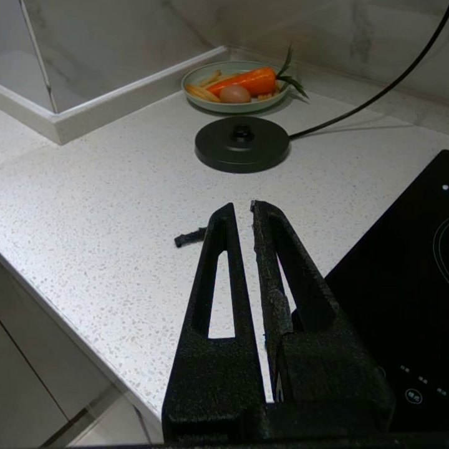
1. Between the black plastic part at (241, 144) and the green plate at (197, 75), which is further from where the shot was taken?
the green plate
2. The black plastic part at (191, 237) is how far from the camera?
18.1 inches
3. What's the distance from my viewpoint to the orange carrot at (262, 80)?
27.4 inches
